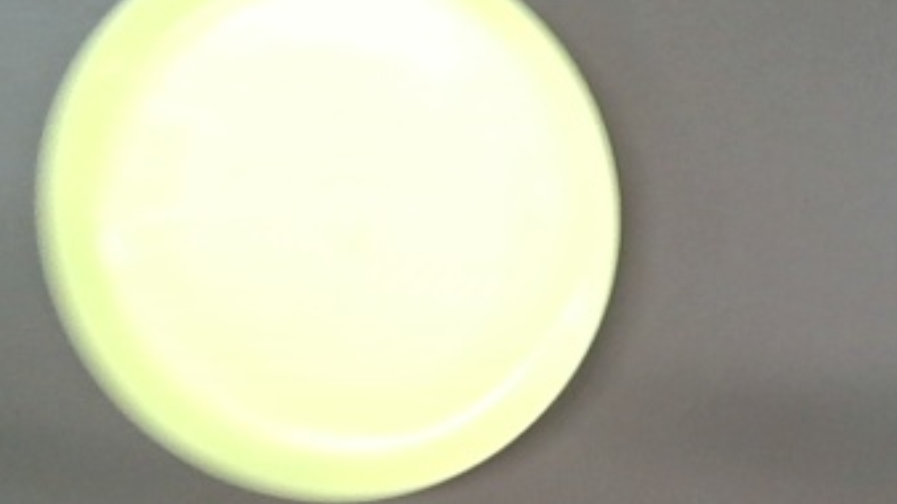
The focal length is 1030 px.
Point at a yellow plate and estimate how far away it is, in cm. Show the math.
Pixel: (327, 200)
Edge pixels: (38, 213), (617, 213)
Span in pixels = 617 - 38 = 579 px
Physical span ≈ 18.8 cm
Depth = focal length × physical span / span in pixels = 1030 × 18.8 / 579 = 33.4 cm
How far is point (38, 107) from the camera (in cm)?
34.1
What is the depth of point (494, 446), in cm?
35.4
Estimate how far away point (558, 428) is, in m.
0.368
